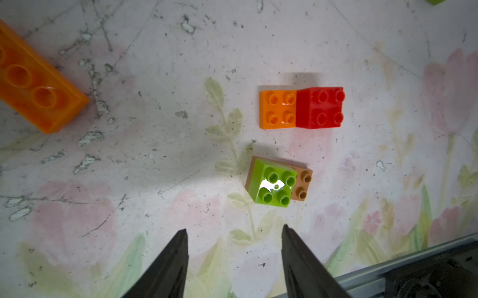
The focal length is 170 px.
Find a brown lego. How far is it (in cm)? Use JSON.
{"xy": [304, 184], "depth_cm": 16.8}
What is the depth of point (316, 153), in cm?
17.8
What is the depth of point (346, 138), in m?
0.184
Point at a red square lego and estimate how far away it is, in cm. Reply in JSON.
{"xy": [319, 107], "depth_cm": 13.8}
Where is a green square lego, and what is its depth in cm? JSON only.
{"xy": [274, 185], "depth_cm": 13.8}
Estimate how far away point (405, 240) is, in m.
0.237
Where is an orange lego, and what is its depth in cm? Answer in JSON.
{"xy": [278, 108], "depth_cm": 14.9}
